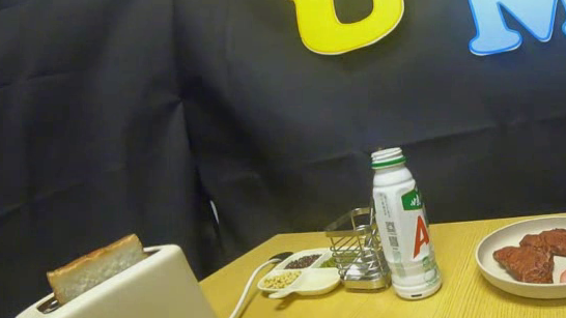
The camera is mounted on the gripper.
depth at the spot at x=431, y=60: 66.6cm
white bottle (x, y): x=403, y=228
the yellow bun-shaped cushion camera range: No yellow bun-shaped cushion in view
